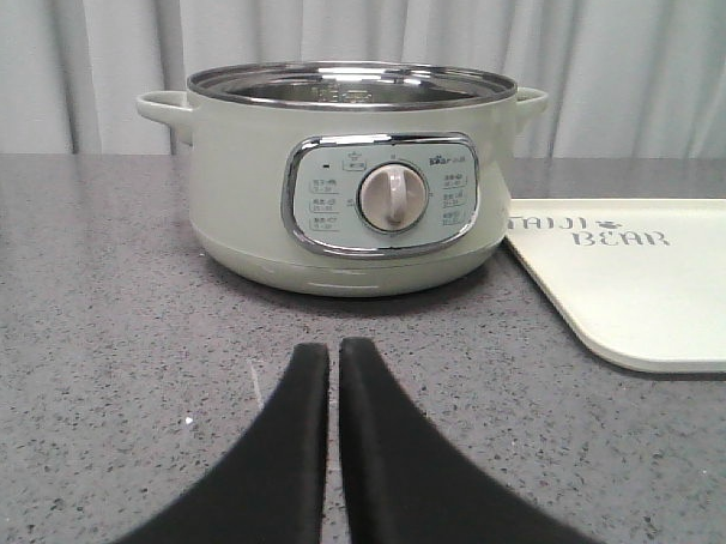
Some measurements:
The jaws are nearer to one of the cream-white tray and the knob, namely the knob.
